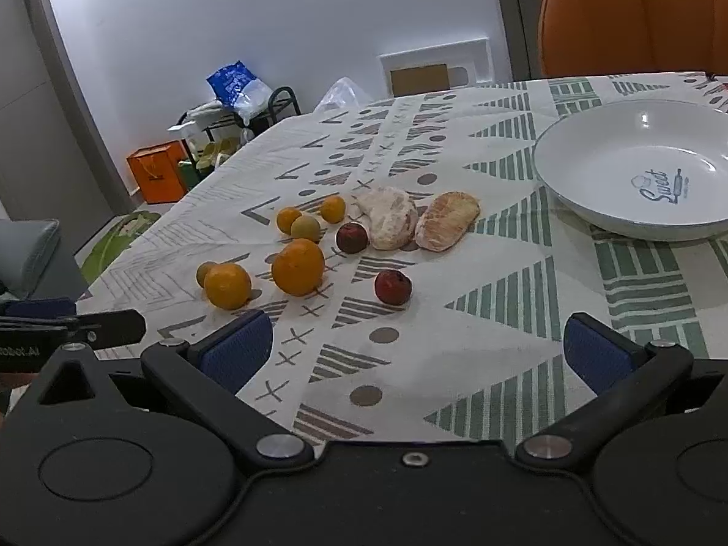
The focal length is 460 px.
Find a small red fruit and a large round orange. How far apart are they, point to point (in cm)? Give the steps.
Small red fruit: pixel (394, 288), depth ≈ 29.8 cm
Large round orange: pixel (298, 266), depth ≈ 32.4 cm
Gap in the image plane ≈ 7.2 cm
Depth gap = 32.4 − 29.8 = 2.6 cm
Straight-line distance = √(gap in the image plane² + depth gap²) = √(7.2² + 2.6²) = 7.7 cm
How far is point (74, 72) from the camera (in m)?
2.100
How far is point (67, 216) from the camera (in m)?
2.168
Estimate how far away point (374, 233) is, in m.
0.369
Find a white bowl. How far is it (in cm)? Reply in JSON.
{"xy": [648, 169], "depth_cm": 36.0}
